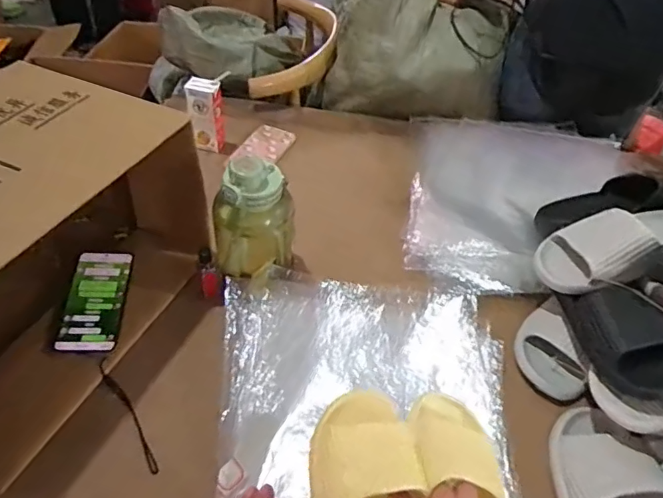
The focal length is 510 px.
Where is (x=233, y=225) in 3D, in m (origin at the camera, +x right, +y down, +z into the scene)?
(-0.129, -0.031, 0.662)

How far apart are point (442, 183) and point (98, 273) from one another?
0.570 m

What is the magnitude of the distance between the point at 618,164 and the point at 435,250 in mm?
437

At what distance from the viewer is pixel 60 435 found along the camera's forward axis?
22.94 inches

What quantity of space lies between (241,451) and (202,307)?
0.727ft

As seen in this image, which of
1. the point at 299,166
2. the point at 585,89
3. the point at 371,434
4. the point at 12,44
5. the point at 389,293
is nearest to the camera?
the point at 371,434

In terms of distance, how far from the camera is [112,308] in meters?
0.681

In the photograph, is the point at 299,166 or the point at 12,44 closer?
the point at 299,166

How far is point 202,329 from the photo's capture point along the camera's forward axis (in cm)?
70.2

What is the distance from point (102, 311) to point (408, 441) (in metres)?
0.431

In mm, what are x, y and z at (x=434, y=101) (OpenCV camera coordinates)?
(219, -314, 1077)

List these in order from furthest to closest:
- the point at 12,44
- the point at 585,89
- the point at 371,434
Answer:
the point at 12,44 > the point at 585,89 > the point at 371,434

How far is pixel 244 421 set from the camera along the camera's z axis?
1.929 feet

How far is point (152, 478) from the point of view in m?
0.566

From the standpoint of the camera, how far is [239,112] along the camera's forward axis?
1042mm

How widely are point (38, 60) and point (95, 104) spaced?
3.605ft

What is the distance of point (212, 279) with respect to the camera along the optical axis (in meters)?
0.706

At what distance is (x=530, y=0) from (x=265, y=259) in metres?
0.818

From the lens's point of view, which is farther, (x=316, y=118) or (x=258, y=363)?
(x=316, y=118)

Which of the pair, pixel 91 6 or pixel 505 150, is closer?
pixel 505 150

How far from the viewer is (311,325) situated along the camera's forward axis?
0.677 m

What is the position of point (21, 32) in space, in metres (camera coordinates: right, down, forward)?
(-1.213, -0.848, 1.980)

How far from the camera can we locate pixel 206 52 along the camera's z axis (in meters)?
1.151
